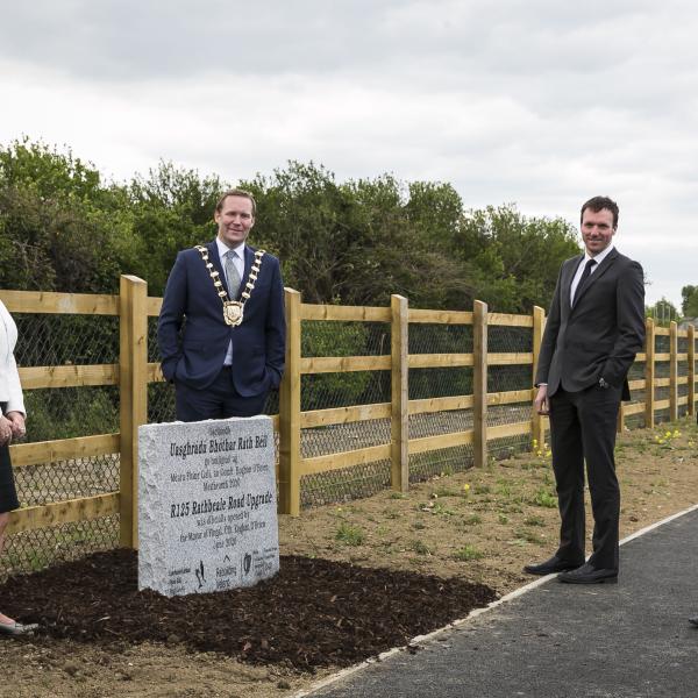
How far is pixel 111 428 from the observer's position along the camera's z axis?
7.82 meters

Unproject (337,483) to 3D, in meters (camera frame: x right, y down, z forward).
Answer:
(-0.10, 1.17, 9.56)

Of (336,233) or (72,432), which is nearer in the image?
(72,432)

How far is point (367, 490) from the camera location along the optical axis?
9.84 meters

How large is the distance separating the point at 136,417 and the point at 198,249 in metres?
1.40

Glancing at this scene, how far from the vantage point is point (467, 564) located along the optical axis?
22.7 feet

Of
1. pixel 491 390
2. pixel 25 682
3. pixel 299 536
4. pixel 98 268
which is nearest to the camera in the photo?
pixel 25 682

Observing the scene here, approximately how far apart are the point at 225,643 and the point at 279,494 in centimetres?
370

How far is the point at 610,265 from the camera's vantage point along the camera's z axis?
645 cm

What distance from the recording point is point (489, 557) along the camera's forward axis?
7164 millimetres

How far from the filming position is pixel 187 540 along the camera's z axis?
5625mm

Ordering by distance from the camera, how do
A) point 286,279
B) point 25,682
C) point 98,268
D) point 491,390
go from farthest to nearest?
point 286,279 → point 98,268 → point 491,390 → point 25,682

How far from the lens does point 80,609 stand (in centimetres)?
527

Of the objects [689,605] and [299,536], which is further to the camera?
[299,536]

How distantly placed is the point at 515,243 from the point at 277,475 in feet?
109

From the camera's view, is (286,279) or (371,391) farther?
(286,279)

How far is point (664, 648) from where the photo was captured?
4980mm

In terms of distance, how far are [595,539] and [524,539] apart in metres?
1.37

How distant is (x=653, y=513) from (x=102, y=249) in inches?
387

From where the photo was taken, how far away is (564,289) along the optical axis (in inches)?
263

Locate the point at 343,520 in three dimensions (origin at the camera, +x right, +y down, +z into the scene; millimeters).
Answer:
(-40, 1313, 8398)

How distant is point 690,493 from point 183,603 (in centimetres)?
671

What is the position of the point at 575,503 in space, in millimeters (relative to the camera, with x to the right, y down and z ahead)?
(1403, 956, 6805)
